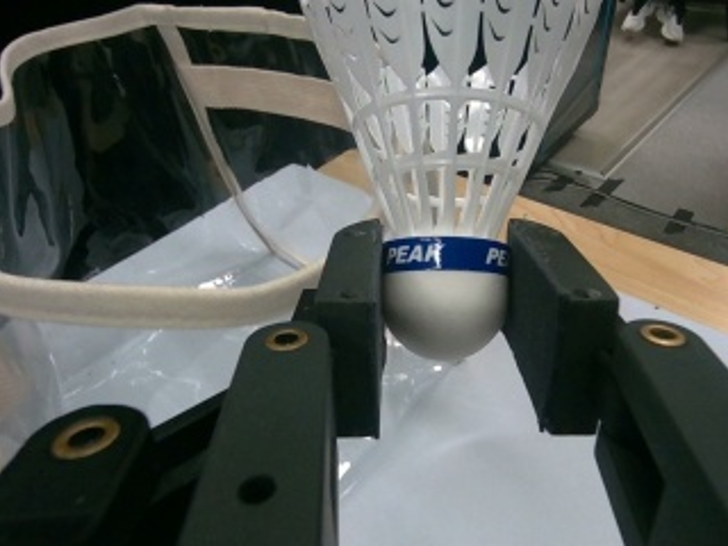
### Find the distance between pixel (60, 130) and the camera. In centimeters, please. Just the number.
33.0

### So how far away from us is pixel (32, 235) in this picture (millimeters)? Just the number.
347

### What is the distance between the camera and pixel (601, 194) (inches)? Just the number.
63.2

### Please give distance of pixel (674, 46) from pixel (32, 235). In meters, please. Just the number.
3.089

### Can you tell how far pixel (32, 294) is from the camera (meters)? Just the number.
0.114

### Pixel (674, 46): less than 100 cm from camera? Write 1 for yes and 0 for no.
0

